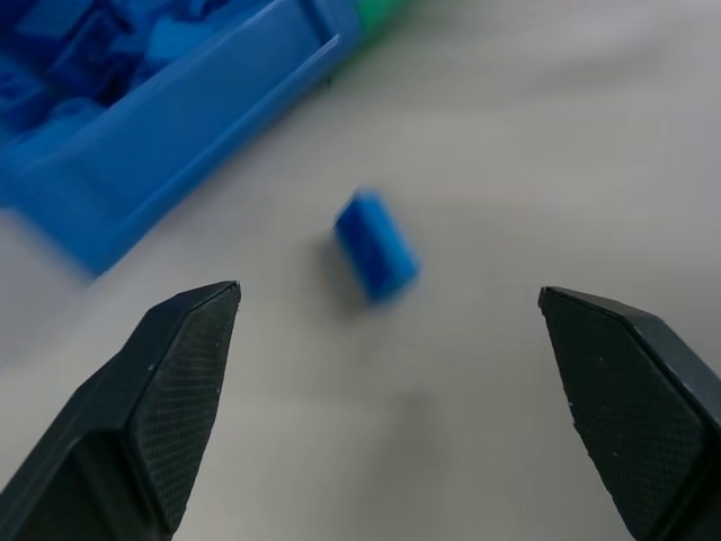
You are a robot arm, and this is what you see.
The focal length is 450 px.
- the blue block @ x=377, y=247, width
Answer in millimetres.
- 21 millimetres.
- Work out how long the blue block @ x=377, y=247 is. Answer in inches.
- 1.3 inches.
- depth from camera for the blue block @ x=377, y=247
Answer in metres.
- 0.140 metres.
